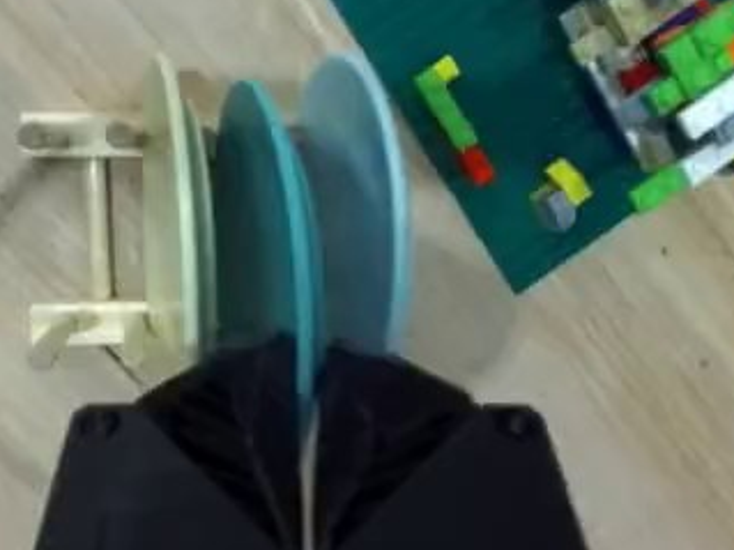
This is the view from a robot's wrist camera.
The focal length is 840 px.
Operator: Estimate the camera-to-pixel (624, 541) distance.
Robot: 379 mm.
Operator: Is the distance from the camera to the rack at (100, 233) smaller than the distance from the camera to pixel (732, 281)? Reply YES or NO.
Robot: YES.
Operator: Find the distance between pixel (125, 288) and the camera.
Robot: 308 mm.
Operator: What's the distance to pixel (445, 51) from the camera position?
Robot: 324 mm.
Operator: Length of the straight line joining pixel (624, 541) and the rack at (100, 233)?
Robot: 261 mm.
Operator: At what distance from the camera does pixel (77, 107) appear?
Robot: 301 mm.
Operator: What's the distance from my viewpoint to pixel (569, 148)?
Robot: 340 mm.
